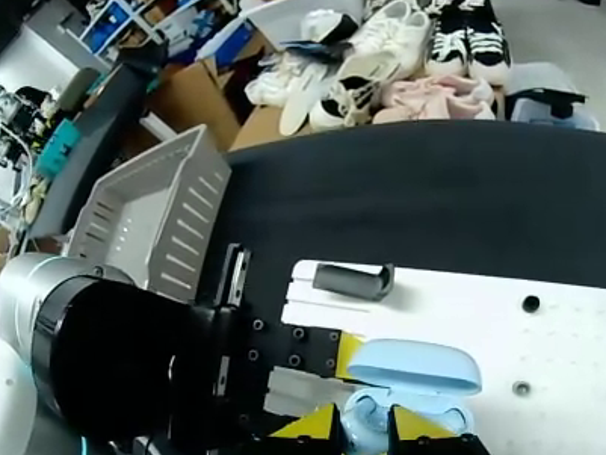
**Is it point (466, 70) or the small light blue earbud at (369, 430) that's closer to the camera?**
the small light blue earbud at (369, 430)

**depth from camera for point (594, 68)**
998 mm

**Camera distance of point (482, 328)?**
188 mm

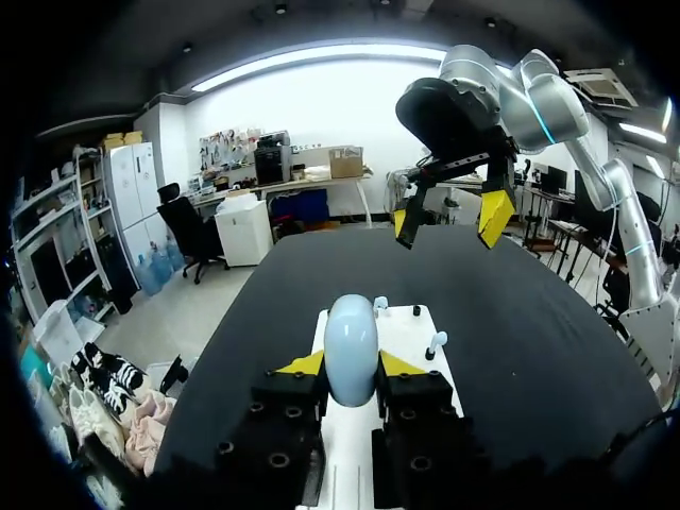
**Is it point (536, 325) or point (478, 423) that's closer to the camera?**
point (478, 423)

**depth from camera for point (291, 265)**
488 mm

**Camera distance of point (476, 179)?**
2086 mm

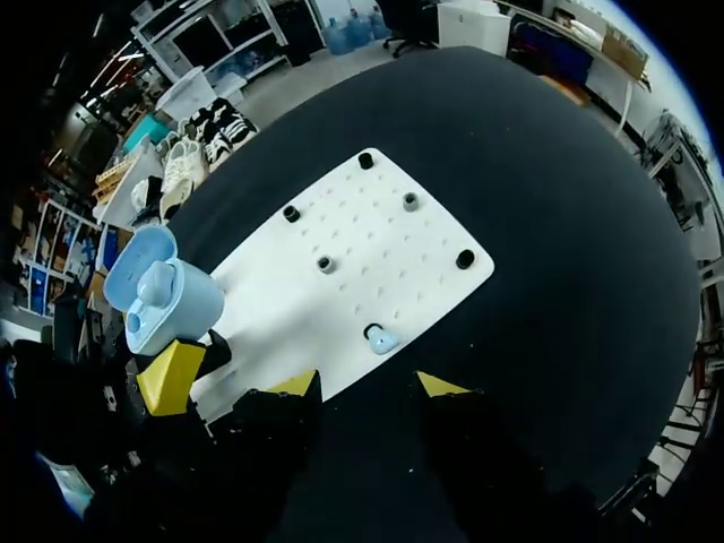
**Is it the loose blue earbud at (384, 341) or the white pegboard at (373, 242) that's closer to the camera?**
the loose blue earbud

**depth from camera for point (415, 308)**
160 mm

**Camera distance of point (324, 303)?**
173 mm

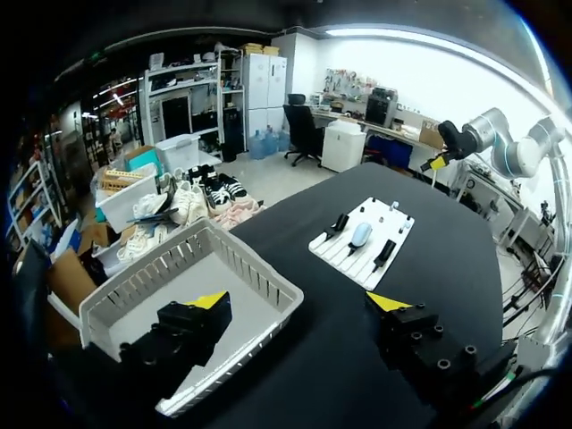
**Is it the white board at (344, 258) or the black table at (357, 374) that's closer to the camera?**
the black table

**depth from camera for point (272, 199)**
1959 mm

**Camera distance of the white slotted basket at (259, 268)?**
258 mm

